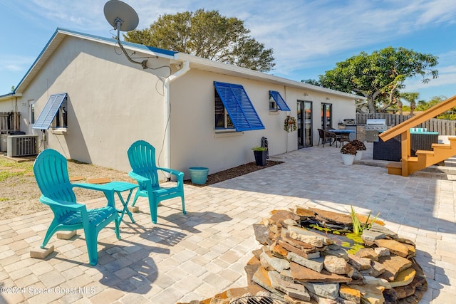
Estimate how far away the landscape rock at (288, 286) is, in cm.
215.4
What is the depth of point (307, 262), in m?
2.289
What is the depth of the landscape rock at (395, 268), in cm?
248.2
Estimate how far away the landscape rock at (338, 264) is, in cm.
220.5
